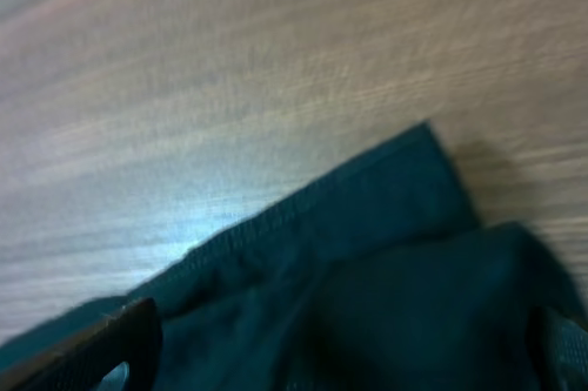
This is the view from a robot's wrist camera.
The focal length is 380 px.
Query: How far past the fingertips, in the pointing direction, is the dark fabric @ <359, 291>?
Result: About 0.049 meters
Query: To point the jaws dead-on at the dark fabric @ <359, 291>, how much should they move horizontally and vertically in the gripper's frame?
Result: Right: 0.003 meters, down: 0.034 meters
